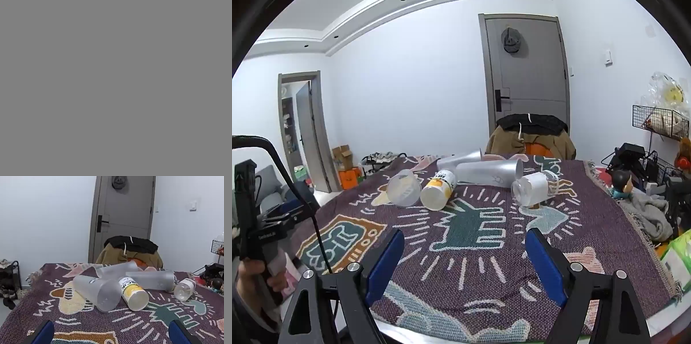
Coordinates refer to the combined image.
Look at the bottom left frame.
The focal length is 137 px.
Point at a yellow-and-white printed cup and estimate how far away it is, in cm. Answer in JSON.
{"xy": [133, 293], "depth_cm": 34.4}
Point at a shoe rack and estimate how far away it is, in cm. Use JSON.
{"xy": [0, 279], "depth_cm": 140.0}
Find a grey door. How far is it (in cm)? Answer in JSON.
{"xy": [122, 208], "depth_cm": 167.9}
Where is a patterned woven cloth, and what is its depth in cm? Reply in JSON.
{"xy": [86, 326], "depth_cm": 28.4}
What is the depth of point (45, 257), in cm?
168.0
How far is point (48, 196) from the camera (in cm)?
138.5
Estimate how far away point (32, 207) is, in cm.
137.8
